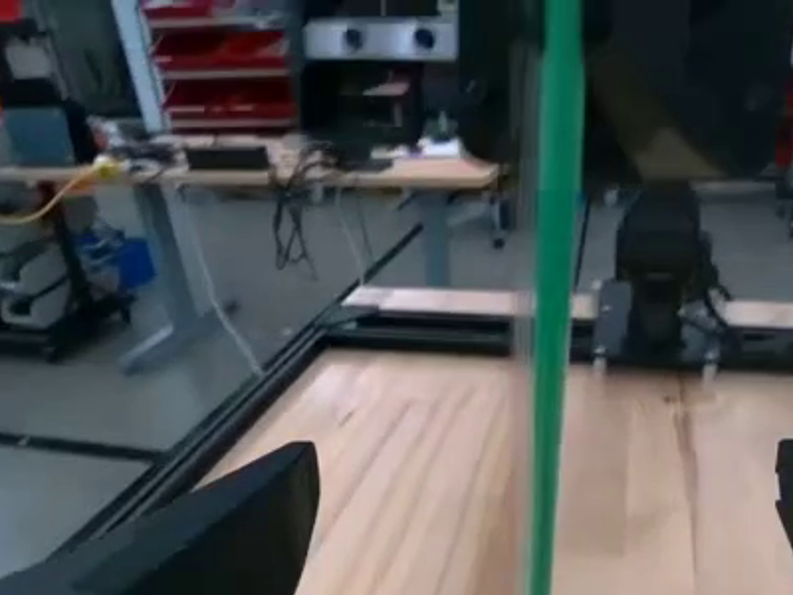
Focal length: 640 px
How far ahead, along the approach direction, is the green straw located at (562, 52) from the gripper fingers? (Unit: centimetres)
0.7 cm.
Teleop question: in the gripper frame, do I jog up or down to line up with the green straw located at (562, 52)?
Up.
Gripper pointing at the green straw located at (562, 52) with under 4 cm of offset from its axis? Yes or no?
No.
